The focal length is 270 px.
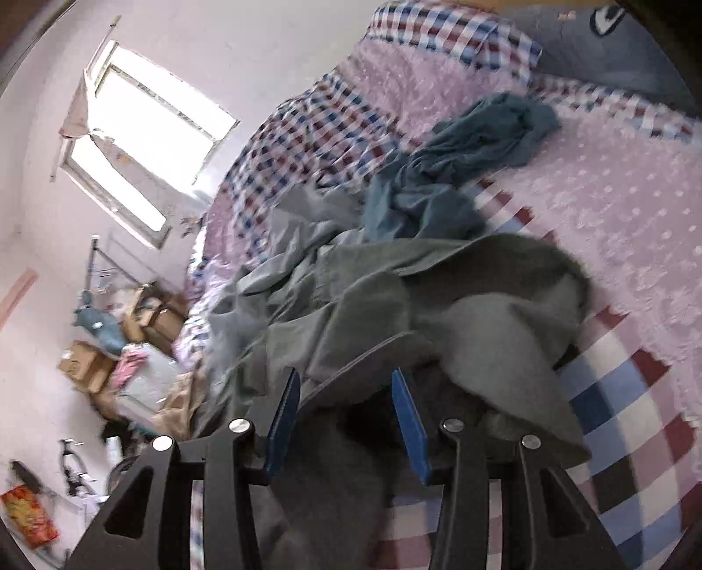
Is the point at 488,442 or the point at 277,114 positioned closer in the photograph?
the point at 488,442

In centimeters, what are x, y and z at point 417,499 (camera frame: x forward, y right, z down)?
(13.5, 4.5, 12.4)

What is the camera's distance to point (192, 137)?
3.401 ft

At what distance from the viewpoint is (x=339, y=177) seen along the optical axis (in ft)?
1.891

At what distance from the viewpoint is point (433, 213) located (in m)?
0.254

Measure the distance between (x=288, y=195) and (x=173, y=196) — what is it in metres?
0.881

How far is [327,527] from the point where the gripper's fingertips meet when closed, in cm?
11.0

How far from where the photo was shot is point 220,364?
48.9 centimetres

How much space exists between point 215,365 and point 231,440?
50.6 centimetres

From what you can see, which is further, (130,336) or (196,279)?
(130,336)

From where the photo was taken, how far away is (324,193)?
0.540 meters

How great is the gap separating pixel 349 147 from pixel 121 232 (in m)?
1.590

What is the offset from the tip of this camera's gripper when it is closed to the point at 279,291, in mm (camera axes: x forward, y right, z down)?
(372, -128, -62)

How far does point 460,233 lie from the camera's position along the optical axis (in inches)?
9.91

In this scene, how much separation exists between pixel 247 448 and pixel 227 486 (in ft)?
0.060

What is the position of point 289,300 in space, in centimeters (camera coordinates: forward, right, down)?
(42.1, -9.0, -0.7)

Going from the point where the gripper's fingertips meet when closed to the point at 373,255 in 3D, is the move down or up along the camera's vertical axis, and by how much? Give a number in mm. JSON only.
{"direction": "up", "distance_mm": 90}

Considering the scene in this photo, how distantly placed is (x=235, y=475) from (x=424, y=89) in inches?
25.87

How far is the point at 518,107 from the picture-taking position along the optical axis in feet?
0.706

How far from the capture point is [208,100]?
0.862m

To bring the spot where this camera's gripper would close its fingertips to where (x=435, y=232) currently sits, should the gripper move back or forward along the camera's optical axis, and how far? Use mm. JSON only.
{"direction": "forward", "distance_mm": 124}

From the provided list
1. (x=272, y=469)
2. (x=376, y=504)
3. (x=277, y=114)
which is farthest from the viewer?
(x=277, y=114)

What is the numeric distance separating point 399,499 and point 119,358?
1.802m

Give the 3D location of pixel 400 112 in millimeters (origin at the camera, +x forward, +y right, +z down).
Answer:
(505, 126, -447)

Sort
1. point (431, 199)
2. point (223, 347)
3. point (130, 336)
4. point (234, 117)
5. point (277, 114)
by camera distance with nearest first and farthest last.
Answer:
point (431, 199) → point (223, 347) → point (277, 114) → point (234, 117) → point (130, 336)

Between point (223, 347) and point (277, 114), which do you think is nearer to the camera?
point (223, 347)

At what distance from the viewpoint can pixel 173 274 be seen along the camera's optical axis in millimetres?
1469
